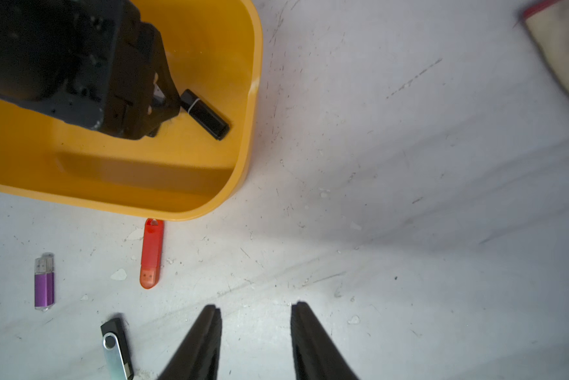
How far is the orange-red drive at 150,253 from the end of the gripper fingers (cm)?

15.5 cm.

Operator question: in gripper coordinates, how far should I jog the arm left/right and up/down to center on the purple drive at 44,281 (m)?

Left 0.223 m, then down 0.095 m.

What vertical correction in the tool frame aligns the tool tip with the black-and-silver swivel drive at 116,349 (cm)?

Down 13.1 cm.

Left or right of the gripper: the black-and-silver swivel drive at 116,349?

Left.

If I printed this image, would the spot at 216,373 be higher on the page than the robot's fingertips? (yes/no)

No.

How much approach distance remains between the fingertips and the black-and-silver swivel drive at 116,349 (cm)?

6.0 cm.

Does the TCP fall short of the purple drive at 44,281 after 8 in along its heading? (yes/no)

No.

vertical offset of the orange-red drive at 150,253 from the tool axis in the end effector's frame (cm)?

Down 5.7 cm.

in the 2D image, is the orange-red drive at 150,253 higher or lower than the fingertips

Higher.

